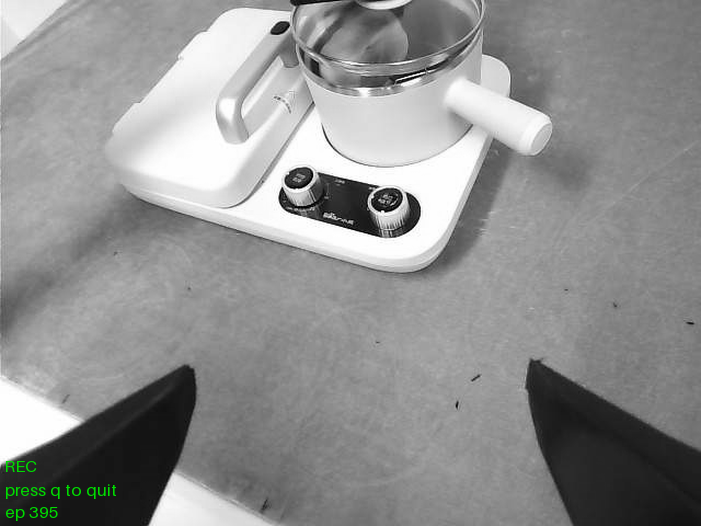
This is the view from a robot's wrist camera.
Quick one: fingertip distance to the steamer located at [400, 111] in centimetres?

30.9

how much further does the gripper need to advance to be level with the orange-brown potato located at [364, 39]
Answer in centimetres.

34.6

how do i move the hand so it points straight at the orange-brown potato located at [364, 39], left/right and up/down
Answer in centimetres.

right: 0.4; up: 9.5

